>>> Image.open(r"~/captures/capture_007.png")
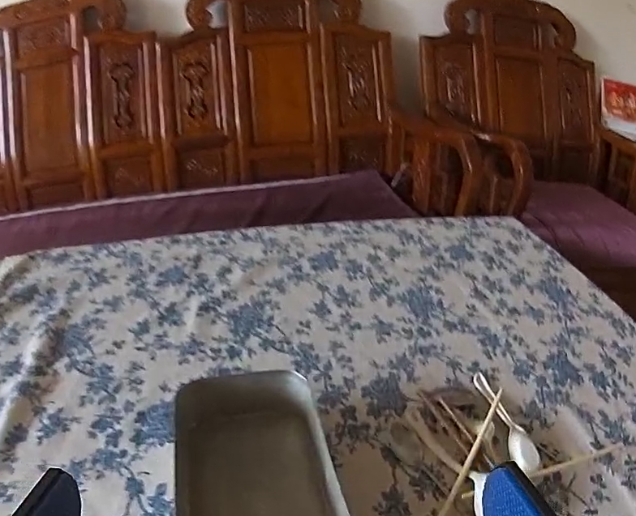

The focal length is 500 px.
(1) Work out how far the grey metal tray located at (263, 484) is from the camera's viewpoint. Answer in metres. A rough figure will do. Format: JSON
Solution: {"answer_m": 0.4}
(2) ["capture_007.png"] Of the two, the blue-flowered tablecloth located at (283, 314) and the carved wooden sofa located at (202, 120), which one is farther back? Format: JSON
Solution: {"answer": "carved wooden sofa"}
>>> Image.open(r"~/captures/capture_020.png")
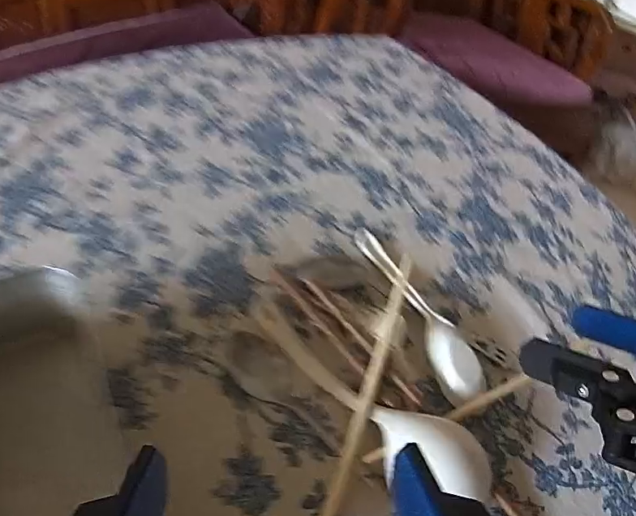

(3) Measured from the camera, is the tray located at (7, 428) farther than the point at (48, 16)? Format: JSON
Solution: {"answer": false}
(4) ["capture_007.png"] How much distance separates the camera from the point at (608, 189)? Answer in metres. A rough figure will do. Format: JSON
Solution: {"answer_m": 1.6}
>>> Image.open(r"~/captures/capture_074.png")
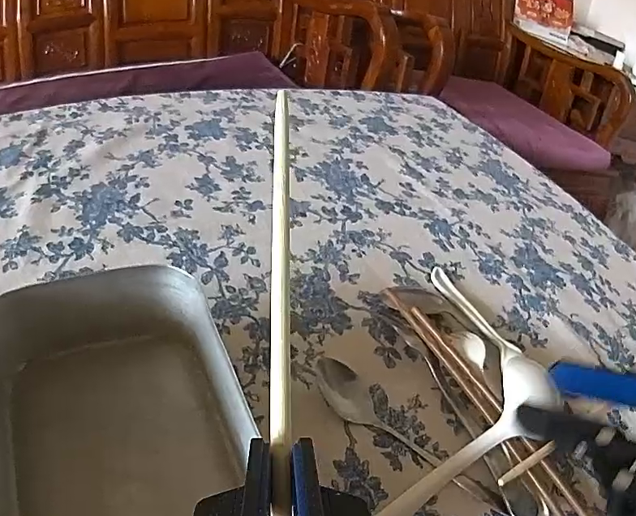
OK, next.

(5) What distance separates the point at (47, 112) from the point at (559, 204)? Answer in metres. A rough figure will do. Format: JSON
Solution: {"answer_m": 0.7}
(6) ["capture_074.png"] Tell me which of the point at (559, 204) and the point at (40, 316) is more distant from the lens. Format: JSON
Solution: {"answer": "point at (559, 204)"}
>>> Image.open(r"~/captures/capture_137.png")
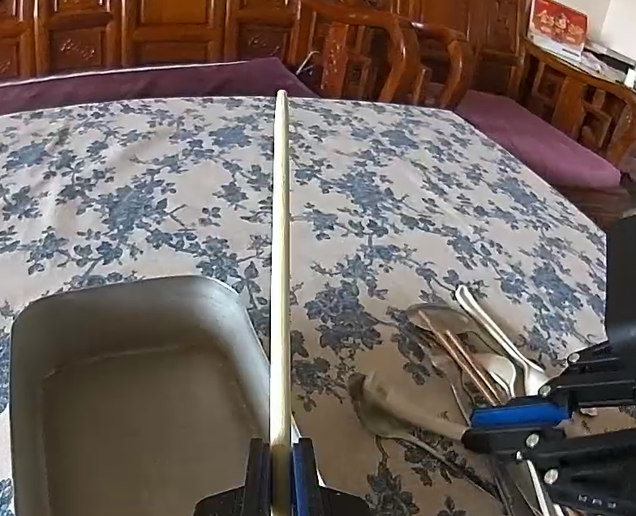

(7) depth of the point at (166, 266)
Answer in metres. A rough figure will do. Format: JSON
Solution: {"answer_m": 0.4}
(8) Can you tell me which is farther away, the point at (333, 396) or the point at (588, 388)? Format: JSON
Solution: {"answer": "point at (333, 396)"}
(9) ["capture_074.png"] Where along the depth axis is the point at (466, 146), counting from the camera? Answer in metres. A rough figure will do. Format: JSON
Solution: {"answer_m": 0.7}
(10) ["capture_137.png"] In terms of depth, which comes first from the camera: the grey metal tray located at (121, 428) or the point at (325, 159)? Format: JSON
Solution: {"answer": "grey metal tray located at (121, 428)"}
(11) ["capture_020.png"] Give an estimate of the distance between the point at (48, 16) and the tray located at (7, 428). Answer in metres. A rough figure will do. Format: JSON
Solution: {"answer_m": 1.2}
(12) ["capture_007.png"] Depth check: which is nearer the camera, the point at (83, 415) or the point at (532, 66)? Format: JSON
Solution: {"answer": "point at (83, 415)"}
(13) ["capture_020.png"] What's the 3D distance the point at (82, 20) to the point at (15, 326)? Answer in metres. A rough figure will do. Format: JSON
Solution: {"answer_m": 1.1}
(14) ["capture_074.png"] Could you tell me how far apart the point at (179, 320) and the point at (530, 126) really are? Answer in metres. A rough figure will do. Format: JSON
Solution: {"answer_m": 1.1}
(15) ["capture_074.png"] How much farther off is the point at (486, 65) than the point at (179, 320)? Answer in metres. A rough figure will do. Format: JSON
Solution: {"answer_m": 1.3}
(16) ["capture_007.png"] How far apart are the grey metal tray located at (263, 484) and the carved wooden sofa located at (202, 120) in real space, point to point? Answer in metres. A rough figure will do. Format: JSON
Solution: {"answer_m": 1.2}
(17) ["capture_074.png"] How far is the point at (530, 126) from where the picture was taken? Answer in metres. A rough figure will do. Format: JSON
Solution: {"answer_m": 1.1}
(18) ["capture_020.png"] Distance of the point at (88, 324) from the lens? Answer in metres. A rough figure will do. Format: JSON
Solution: {"answer_m": 0.3}
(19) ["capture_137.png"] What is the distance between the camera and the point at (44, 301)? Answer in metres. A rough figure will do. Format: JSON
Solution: {"answer_m": 0.2}
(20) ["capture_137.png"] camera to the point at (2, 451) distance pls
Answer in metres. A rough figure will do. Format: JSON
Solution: {"answer_m": 0.2}
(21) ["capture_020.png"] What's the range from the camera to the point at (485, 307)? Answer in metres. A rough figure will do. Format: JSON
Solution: {"answer_m": 0.3}
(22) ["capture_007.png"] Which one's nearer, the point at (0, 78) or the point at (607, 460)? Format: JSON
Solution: {"answer": "point at (607, 460)"}
